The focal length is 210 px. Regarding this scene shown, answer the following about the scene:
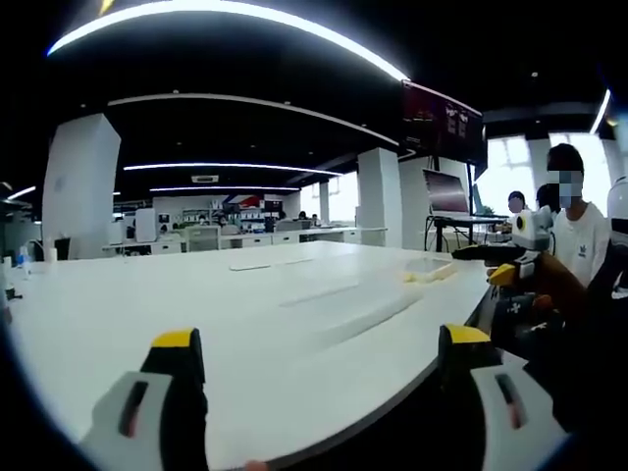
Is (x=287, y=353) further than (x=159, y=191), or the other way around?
(x=159, y=191)

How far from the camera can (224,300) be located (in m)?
0.346

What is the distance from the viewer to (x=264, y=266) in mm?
650

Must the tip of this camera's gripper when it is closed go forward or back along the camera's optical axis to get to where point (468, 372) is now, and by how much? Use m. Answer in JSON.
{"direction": "back", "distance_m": 0.074}

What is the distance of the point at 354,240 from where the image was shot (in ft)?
11.231

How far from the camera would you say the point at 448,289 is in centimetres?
34.4

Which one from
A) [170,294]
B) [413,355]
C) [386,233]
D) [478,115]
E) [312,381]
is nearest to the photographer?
[312,381]

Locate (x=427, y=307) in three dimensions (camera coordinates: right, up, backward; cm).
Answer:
(17.3, -11.7, -28.4)

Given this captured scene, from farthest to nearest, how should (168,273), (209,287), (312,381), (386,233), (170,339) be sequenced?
1. (386,233)
2. (168,273)
3. (209,287)
4. (312,381)
5. (170,339)

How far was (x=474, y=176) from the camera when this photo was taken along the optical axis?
4.676 feet

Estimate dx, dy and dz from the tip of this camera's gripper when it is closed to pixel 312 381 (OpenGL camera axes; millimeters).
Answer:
(-4, -80, -26)

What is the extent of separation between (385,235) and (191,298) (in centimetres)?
432.3

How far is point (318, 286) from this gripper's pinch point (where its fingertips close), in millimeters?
327

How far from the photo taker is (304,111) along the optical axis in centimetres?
282.8

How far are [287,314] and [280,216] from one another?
18.484 feet

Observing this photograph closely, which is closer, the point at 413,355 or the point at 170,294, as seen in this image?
the point at 413,355

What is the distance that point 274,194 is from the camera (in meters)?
6.060

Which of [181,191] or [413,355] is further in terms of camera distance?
[181,191]

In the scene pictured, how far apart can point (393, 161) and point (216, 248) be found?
4.285 meters

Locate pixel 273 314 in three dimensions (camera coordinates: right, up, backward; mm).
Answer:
(-71, -124, -299)

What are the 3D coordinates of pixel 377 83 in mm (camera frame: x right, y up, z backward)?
(826, 2146, -2294)

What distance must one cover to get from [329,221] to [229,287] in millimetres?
5511

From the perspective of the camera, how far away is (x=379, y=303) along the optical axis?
32.5cm

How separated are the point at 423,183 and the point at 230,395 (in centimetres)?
546.3

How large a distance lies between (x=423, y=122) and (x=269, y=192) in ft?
18.418

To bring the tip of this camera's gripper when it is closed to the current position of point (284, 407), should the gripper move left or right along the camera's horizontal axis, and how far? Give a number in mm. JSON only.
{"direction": "left", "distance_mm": 25}

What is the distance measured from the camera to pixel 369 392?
13.0 cm
